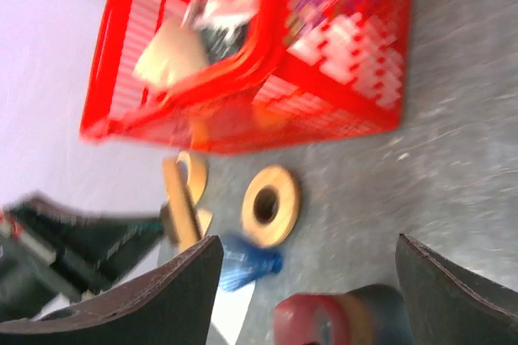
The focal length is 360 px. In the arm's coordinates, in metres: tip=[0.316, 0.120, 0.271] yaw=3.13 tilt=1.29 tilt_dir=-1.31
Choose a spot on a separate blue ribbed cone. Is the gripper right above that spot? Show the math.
Separate blue ribbed cone: at (250, 262)
Where the gripper would land: (503, 279)
Offset right in the picture ≈ -0.324 m
Offset up in the picture ≈ 0.044 m
Picture right, in the arm's axes = (cos(yaw), sin(yaw)) = (cos(3.13), sin(3.13)) = (-1.000, 0.012)
Picture up, in the arm's axes = (-sin(yaw), cos(yaw)) = (-0.012, -1.000)
Move = offset right · picture right + offset up · picture up = -0.324 · (-1.000, 0.012) + 0.044 · (-0.012, -1.000) = (0.323, -0.048) m
Target = tip + move = (0.316, 0.120) + (0.323, -0.048) = (0.639, 0.072) m
Distance to move = √(0.323² + (-0.048)²) = 0.327 m
Lined up (within 0.02 m)? 0.327 ≥ 0.02, so no
